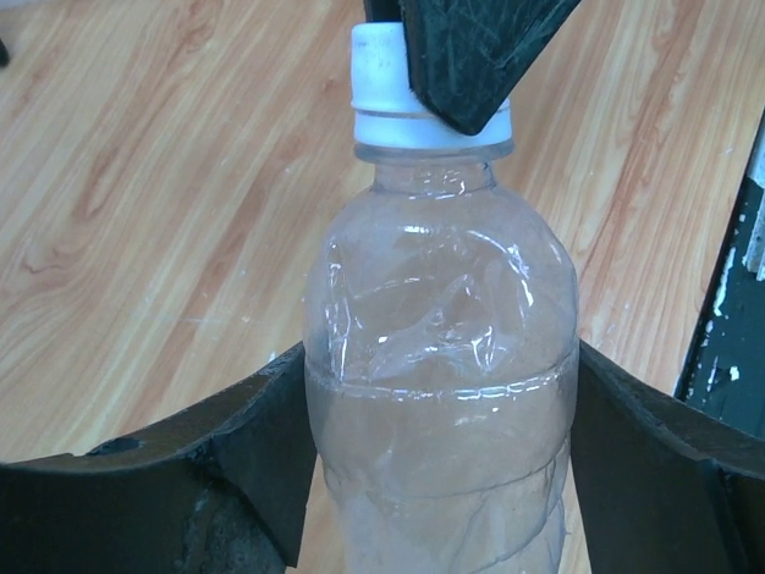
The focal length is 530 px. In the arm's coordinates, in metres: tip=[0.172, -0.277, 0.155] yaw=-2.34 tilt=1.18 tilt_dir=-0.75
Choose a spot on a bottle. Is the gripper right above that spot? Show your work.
Bottle: pixel (444, 286)
Going straight down, the gripper lands at: (446, 347)
Error right in the picture ≈ 0.002 m
Error up in the picture ≈ 0.004 m
Picture right, in the arm's axes = (cos(yaw), sin(yaw)) = (cos(-2.34), sin(-2.34)) = (-0.696, -0.718)
Picture up, in the arm's axes = (-sin(yaw), cos(yaw)) = (0.718, -0.696)
Move = error right × picture right + error up × picture up = 0.002 × (-0.696, -0.718) + 0.004 × (0.718, -0.696) = (0.001, -0.004) m
Target = tip + move = (0.172, -0.277) + (0.001, -0.004) = (0.173, -0.281) m
Distance to move = √(0.001² + (-0.004)²) = 0.004 m
Lined up (within 0.02 m)? 0.004 < 0.02, so yes
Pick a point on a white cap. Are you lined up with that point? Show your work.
White cap: pixel (397, 125)
Going straight down, the gripper lands at: (446, 347)
Error right in the picture ≈ -0.005 m
Error up in the picture ≈ 0.028 m
Picture right, in the arm's axes = (cos(yaw), sin(yaw)) = (cos(-2.34), sin(-2.34)) = (-0.696, -0.718)
Picture up, in the arm's axes = (-sin(yaw), cos(yaw)) = (0.718, -0.696)
Move = error right × picture right + error up × picture up = -0.005 × (-0.696, -0.718) + 0.028 × (0.718, -0.696) = (0.024, -0.016) m
Target = tip + move = (0.172, -0.277) + (0.024, -0.016) = (0.196, -0.293) m
Distance to move = √(0.024² + (-0.016)²) = 0.029 m
Lined up (within 0.02 m)? 0.029 ≥ 0.02, so no
